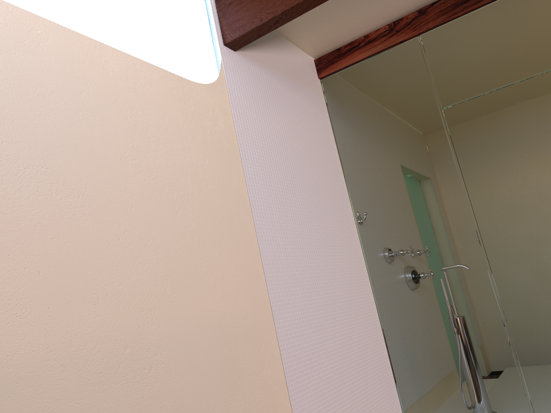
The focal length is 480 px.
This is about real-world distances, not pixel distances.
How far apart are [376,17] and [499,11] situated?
0.67 metres

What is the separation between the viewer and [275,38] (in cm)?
279

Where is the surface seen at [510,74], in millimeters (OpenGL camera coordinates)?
(1243, 798, -2518)

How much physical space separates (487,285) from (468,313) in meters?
0.18

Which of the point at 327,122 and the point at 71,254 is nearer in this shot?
the point at 71,254

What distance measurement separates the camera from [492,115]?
100 inches

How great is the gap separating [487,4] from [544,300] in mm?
1624

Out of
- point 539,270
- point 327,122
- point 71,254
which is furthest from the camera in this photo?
point 327,122

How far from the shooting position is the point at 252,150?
2.20 metres

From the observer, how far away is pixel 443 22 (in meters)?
2.74

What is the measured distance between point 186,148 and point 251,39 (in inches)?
30.6

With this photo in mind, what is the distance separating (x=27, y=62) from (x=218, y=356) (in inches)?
42.9

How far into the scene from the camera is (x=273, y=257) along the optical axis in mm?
2081

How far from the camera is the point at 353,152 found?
2980 millimetres

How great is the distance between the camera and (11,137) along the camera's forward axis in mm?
1241

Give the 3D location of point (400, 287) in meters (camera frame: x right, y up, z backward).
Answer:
(0.72, -0.36, -2.76)

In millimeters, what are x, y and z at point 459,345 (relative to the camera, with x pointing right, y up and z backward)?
(994, -647, -2572)

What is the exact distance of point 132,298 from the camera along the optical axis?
1411mm

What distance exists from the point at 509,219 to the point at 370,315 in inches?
35.5

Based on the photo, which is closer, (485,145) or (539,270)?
(539,270)

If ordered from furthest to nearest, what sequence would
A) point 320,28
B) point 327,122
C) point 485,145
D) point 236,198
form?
point 327,122, point 320,28, point 485,145, point 236,198

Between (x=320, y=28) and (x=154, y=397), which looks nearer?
(x=154, y=397)

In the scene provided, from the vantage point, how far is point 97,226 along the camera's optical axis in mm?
1379
